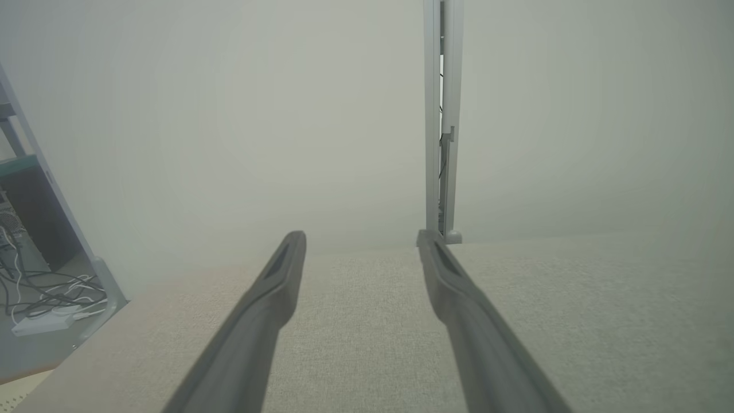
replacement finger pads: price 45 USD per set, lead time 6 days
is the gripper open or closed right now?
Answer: open
From this vantage point, how far off is point 453,131 in cm? Digits only.
Answer: 63.2
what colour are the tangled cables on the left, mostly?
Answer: black and white
What depth does the camera see the post located at 432,115 at in cm? Digits only.
Answer: 61.7
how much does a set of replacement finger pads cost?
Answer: A set costs 45 USD.
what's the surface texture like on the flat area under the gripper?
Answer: It has a fine, speckled, fabric-like texture.
